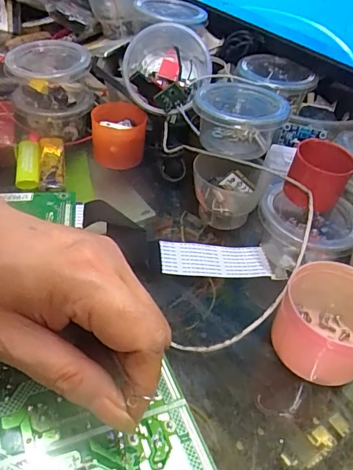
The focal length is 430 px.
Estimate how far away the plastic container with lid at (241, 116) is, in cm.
37.9
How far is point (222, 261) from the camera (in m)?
0.338
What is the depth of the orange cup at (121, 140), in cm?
41.7
